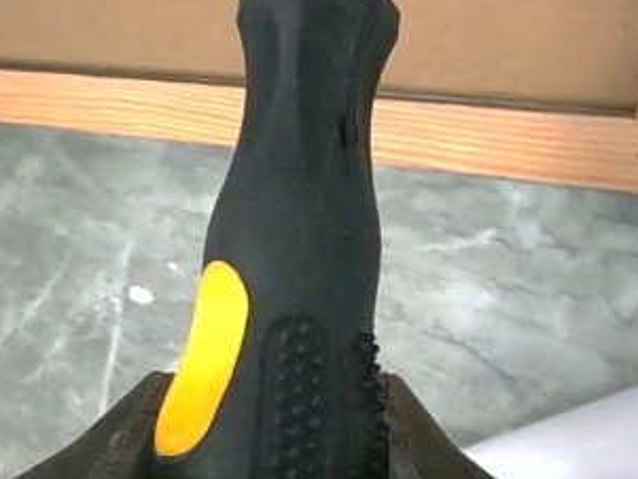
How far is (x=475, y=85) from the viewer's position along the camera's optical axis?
212 millimetres

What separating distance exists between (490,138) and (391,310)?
0.195ft

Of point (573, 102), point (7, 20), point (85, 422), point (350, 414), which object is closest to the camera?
point (350, 414)

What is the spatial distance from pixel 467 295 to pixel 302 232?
0.429ft

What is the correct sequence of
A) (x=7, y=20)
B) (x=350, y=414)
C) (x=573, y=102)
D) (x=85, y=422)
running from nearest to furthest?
(x=350, y=414) → (x=573, y=102) → (x=7, y=20) → (x=85, y=422)

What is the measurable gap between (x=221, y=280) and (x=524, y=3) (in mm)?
124

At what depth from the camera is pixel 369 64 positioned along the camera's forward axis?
11.7 centimetres

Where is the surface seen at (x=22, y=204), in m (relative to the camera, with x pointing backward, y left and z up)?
(-0.291, 0.094, 0.011)

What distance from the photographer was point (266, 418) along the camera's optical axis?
10.4 centimetres

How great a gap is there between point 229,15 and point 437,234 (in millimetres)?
77

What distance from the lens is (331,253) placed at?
109 mm

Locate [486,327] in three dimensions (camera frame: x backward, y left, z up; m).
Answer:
(-0.231, -0.042, -0.022)

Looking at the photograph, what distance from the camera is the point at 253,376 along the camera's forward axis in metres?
0.105

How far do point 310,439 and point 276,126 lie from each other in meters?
0.037

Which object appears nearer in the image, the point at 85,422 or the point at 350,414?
the point at 350,414

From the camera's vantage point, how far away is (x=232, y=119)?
0.231 meters

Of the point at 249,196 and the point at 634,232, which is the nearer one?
the point at 249,196

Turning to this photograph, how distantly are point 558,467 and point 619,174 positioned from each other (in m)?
0.066

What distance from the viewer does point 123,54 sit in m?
0.252

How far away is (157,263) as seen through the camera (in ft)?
0.891

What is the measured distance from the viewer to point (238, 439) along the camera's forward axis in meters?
0.104

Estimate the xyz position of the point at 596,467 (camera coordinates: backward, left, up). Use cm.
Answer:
(-19.8, -6.0, -5.0)
